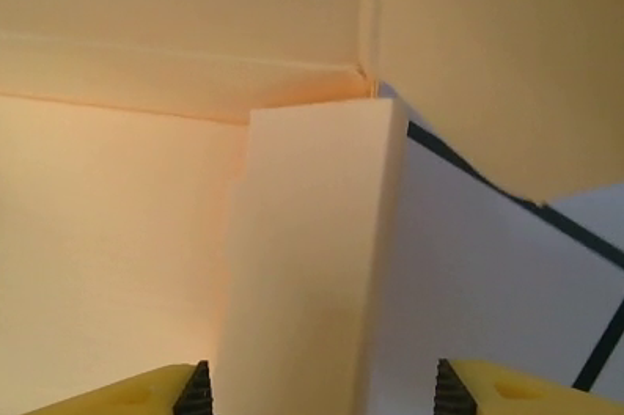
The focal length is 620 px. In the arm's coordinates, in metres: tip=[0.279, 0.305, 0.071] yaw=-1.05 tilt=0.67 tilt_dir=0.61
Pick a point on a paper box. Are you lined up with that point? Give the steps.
Paper box: at (3, 142)
Going straight down, the gripper lands at: (329, 380)
Error right in the image: about -0.087 m
Error up in the image: about 0.056 m
Image right, in the arm's axes = (cos(yaw), sin(yaw)) = (cos(-1.05), sin(-1.05)) = (0.498, -0.867)
Image up, in the arm's axes = (-sin(yaw), cos(yaw)) = (0.867, 0.498)
Move = error right * image right + error up * image up = -0.087 * (0.498, -0.867) + 0.056 * (0.867, 0.498) = (0.005, 0.103) m
New position = tip + move = (0.279, 0.305) + (0.005, 0.103) = (0.284, 0.408) m
Distance to move = sqrt(0.005^2 + 0.103^2) = 0.103 m
Lined up (within 0.02 m)? 0.103 >= 0.02, so no
